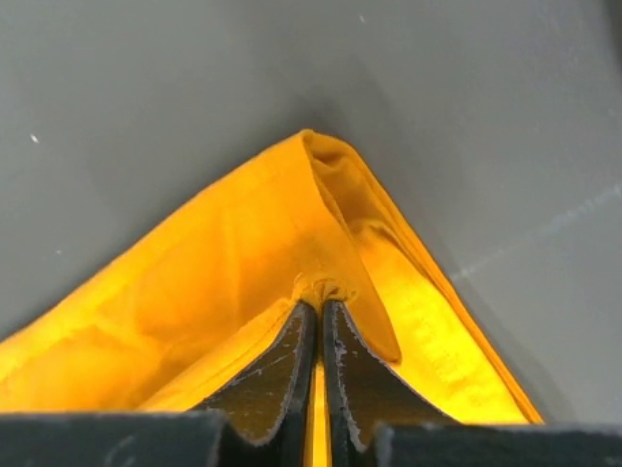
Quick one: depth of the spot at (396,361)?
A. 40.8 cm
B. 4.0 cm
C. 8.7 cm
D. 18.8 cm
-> D
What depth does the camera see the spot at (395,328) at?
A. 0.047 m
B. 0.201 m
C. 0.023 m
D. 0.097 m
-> B
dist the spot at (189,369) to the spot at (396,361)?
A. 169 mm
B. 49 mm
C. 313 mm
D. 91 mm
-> D
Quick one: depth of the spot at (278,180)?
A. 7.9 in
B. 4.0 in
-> A
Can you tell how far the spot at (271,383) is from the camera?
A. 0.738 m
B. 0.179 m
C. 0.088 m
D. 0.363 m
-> C
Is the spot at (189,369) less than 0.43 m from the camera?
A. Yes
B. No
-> A
